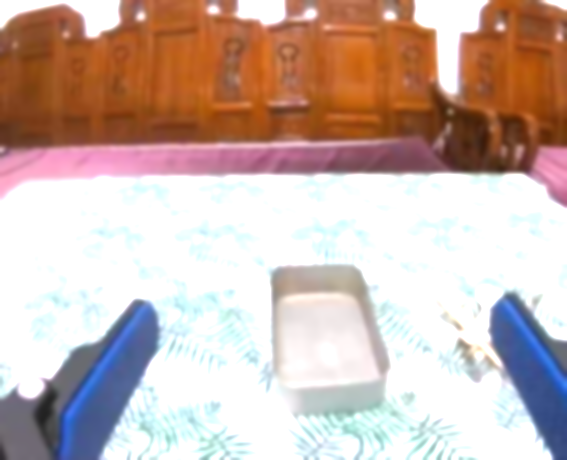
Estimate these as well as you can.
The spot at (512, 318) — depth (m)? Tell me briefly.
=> About 0.10 metres.
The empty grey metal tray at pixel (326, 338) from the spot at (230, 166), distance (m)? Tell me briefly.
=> It's about 0.94 metres.
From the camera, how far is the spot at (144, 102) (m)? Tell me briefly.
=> I'd say 1.56 metres.
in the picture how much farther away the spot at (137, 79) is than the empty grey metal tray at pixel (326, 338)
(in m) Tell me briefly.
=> Around 1.04 metres, I think.
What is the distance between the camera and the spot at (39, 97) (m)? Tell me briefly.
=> I'd say 1.58 metres.
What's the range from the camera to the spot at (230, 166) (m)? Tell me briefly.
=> It's 1.34 metres away.
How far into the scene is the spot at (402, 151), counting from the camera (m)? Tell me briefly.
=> Estimated at 1.42 metres.
